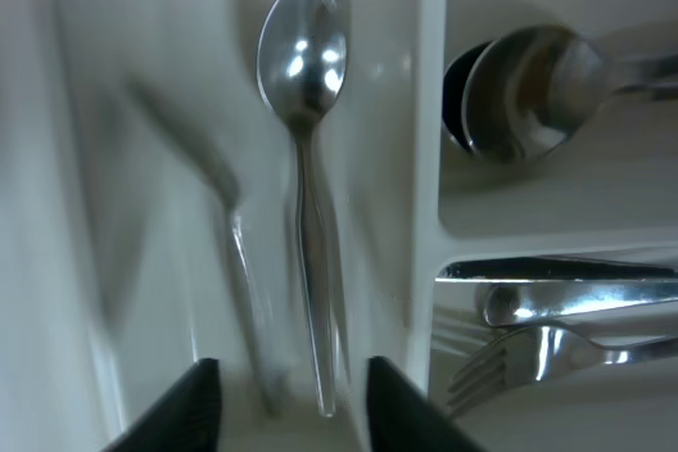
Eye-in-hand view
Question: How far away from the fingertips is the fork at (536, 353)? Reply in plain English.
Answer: Straight-line range from the fingertips to the fork at (536, 353): 12.4 centimetres.

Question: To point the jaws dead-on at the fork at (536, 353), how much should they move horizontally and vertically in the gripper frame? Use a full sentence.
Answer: In the end effector's frame, pointing the fingers straight at the fork at (536, 353) calls for a shift of 9.8 centimetres right and 4.6 centimetres down.

